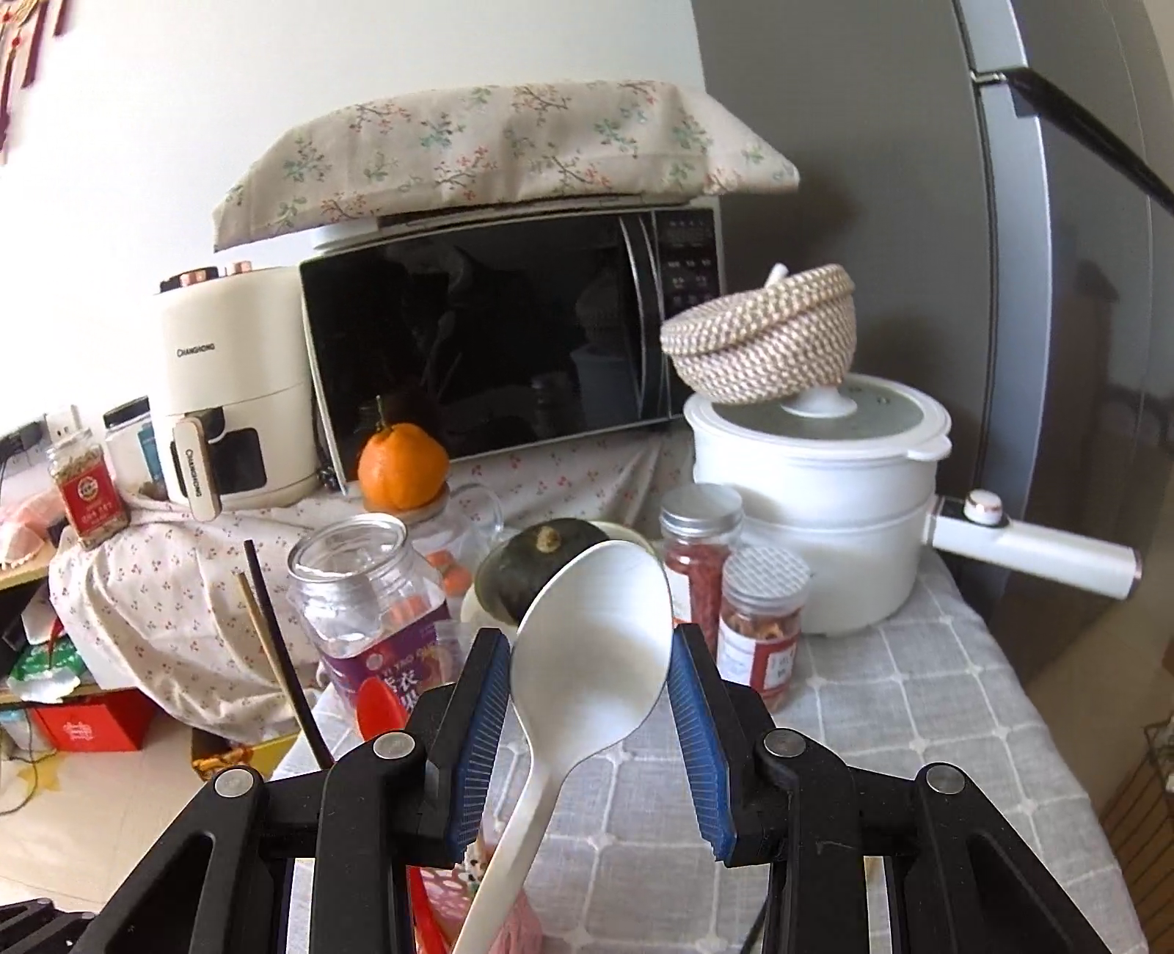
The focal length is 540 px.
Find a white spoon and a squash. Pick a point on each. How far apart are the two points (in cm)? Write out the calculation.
White spoon: at (593, 643), depth ~ 12.6 cm
Squash: at (540, 551), depth ~ 41.5 cm
Difference across the image ~ 4.0 cm
Depth difference = 41.5 - 12.6 = 28.9 cm
Straight-line distance = sqrt(difference across the image**2 + depth difference**2) = sqrt(4.0**2 + 28.9**2) = 29.2 cm
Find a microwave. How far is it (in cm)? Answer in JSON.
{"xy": [495, 329], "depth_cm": 53.4}
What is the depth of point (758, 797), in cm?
7.0
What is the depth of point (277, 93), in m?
0.576
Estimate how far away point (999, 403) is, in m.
0.429
